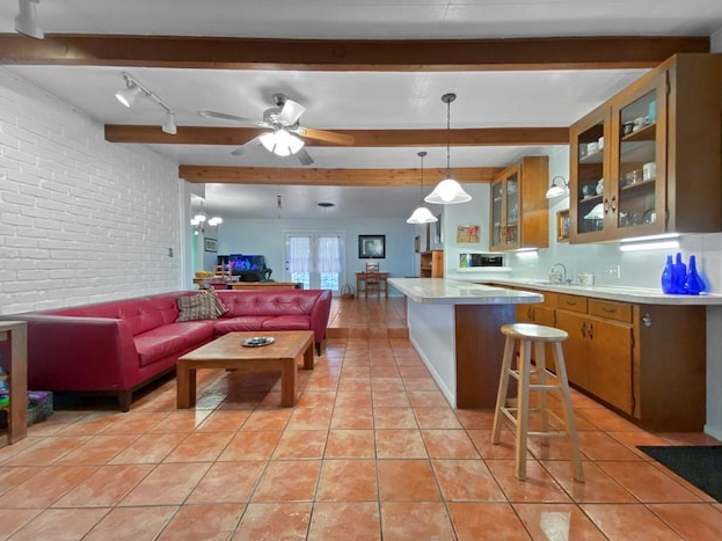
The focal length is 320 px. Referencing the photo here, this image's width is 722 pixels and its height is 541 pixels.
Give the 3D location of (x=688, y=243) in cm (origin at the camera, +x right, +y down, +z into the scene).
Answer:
(216, -18, 205)

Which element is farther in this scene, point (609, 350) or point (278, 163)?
point (278, 163)

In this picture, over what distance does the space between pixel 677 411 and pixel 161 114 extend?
15.3 feet

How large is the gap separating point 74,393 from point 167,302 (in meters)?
1.32

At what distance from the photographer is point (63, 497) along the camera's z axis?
4.81 ft

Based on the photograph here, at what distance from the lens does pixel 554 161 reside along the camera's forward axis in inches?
149

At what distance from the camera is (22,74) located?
237 centimetres

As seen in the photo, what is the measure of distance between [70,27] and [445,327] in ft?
10.3

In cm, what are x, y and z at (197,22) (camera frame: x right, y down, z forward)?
(-94, -143, 184)

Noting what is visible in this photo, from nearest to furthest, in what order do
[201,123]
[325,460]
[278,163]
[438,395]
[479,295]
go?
[325,460], [479,295], [438,395], [201,123], [278,163]

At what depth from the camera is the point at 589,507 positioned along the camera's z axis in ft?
4.43

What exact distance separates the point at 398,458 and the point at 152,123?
12.3 ft

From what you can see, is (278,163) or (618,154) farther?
(278,163)

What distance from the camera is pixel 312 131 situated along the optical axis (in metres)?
2.61

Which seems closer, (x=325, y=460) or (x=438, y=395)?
(x=325, y=460)

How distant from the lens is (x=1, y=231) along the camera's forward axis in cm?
230

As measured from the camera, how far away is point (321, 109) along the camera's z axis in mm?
2857

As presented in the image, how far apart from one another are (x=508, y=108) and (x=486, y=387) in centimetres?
241

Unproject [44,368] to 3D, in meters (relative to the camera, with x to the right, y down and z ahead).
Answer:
(-2.27, 0.71, 2.30)

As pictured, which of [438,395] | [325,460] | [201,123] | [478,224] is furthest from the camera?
[478,224]

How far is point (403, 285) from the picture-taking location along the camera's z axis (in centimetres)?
312

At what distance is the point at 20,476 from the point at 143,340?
1.27 metres

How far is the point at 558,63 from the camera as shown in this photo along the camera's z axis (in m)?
1.96
